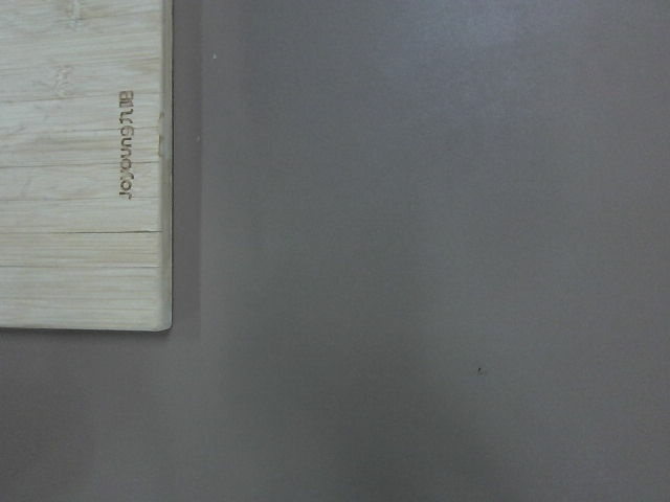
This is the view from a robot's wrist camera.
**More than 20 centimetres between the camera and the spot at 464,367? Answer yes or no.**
Yes

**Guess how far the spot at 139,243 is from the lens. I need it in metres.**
I'd estimate 0.313 metres.

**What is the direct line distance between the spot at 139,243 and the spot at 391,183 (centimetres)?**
About 16.6 centimetres apart.

